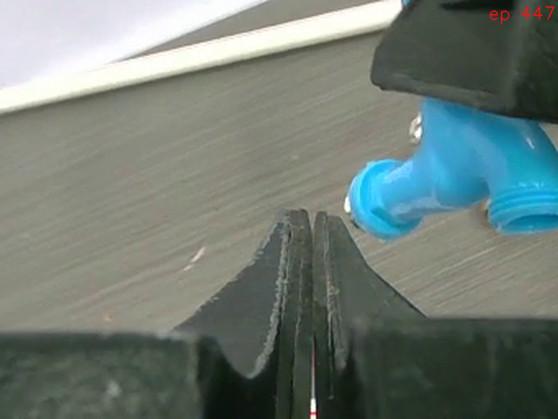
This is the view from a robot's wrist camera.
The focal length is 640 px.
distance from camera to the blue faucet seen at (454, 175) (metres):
0.163
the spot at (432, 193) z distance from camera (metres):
0.178
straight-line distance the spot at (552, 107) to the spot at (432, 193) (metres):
0.069
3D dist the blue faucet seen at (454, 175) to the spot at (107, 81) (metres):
0.562
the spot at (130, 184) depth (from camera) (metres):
0.568
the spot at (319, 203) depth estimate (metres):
0.475
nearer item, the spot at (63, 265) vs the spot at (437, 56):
spot at (437, 56)
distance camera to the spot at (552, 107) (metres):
0.111
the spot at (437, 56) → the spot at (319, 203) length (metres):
0.324
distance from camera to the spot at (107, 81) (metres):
0.665
